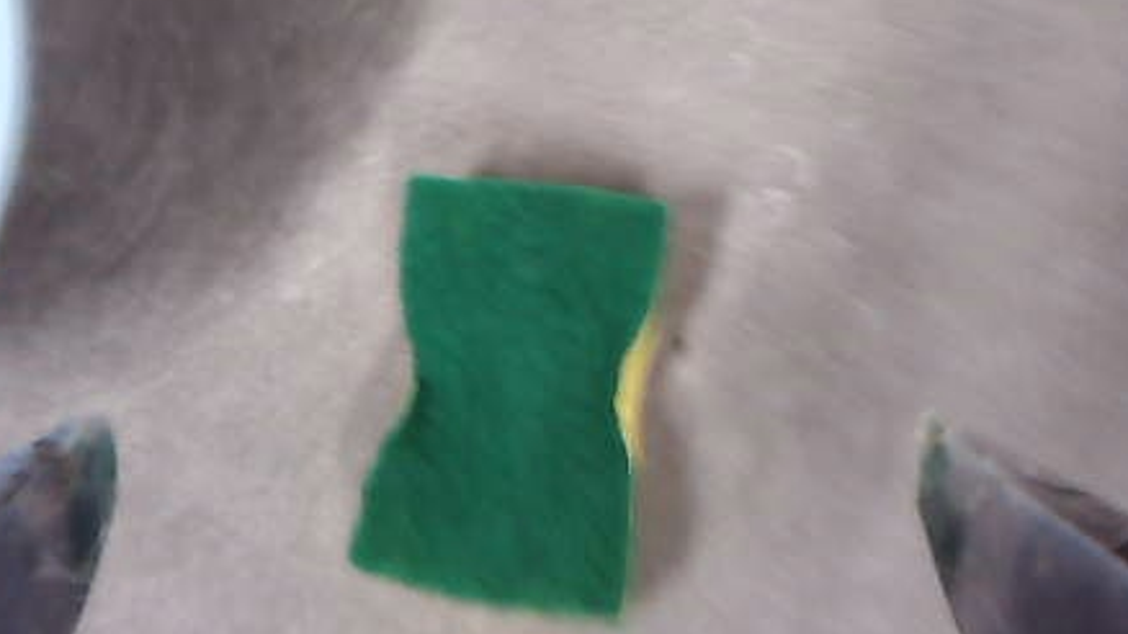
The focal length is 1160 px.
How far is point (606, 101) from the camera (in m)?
0.32
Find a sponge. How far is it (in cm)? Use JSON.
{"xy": [498, 490], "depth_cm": 26.7}
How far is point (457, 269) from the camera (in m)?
0.28
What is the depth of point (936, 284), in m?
0.29
